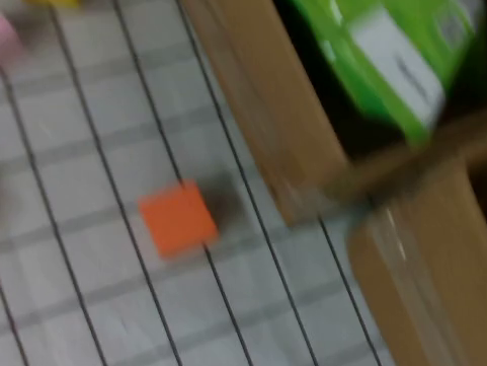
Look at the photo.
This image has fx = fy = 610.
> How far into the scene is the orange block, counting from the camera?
0.366 m
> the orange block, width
0.035 m
